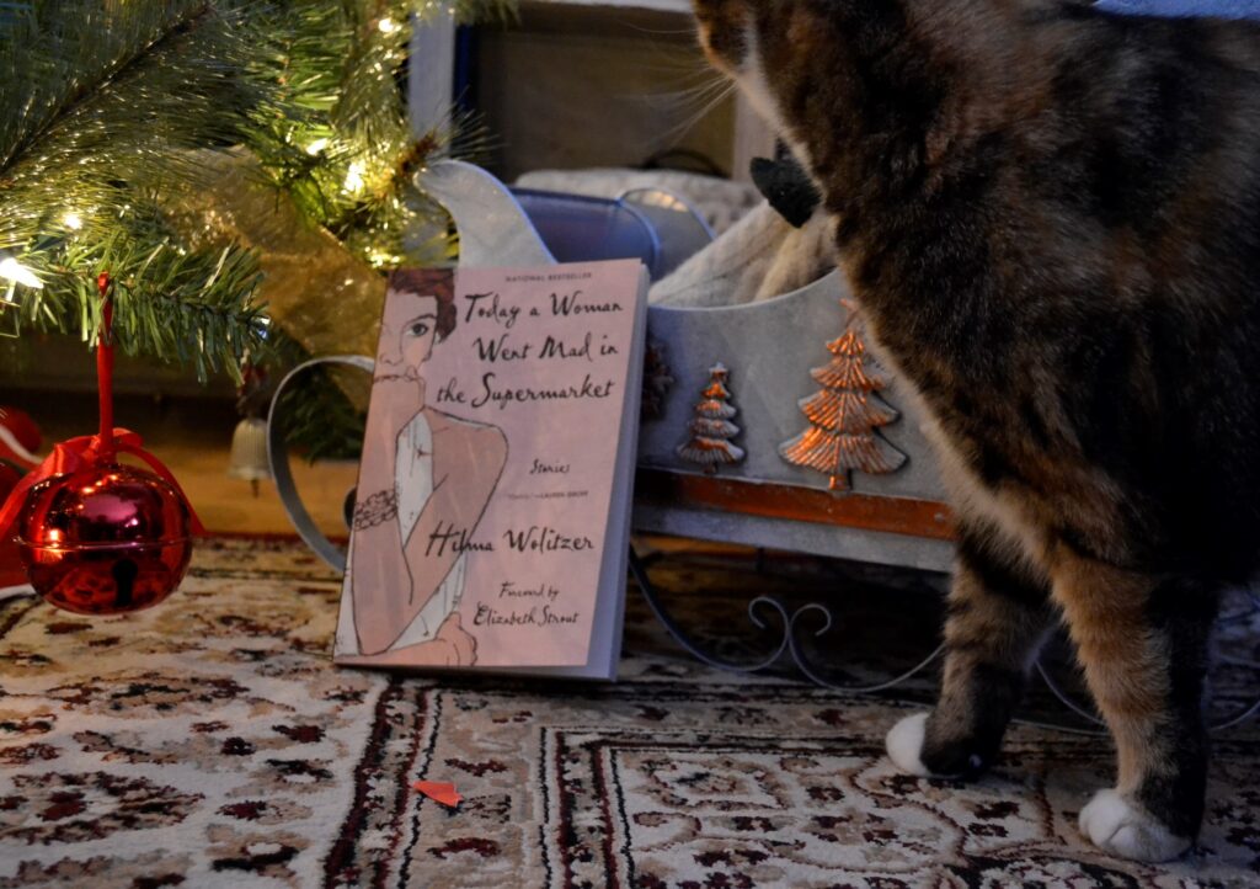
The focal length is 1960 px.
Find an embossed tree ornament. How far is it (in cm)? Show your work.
Position in the image: (844, 416)
Edges: (839, 489), (852, 305)
Size in pixels = √((852 − 839)² + (489 − 305)²) = 184 px
Physical size ≈ 9.3 cm
Distance = focal length × physical size / size in pixels = 1960 × 9.3 / 184 = 99.1 cm
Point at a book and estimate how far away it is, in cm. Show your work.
Position in the image: (496, 472)
Edges: (459, 669), (538, 267)
Size in pixels = √((538 − 459)² + (669 − 267)²) = 410 px
Physical size ≈ 20.9 cm
Distance = focal length × physical size / size in pixels = 1960 × 20.9 / 410 = 99.9 cm
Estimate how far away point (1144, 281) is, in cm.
80.0
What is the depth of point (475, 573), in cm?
99.0
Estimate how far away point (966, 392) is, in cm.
82.6
